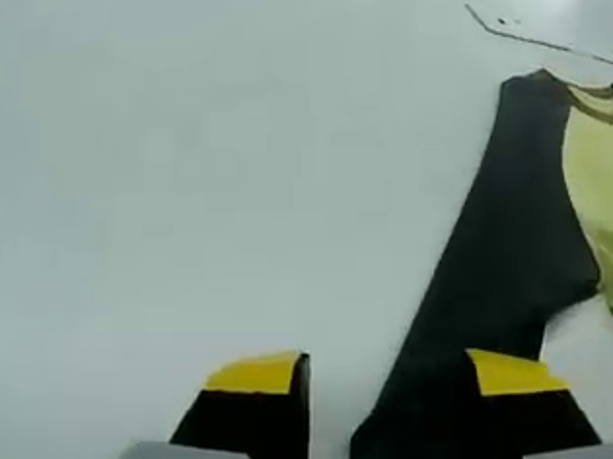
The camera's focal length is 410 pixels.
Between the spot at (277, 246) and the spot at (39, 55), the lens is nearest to the spot at (277, 246).
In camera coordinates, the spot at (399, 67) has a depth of 27.9 centimeters.
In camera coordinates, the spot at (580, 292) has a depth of 17.5 centimeters.
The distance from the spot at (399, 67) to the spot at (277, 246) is 17.9 centimeters.
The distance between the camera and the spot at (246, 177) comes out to 20.0 centimeters.
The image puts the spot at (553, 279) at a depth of 17.6 centimeters.
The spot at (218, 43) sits 26.3 centimeters from the camera.
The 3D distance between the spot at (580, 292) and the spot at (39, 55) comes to 37.8 centimeters.
